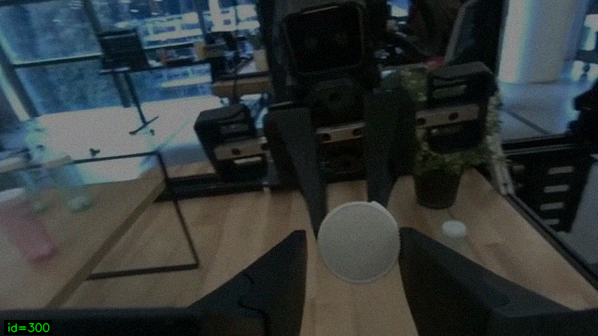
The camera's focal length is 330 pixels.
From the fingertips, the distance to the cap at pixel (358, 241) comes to 0.3 inches.
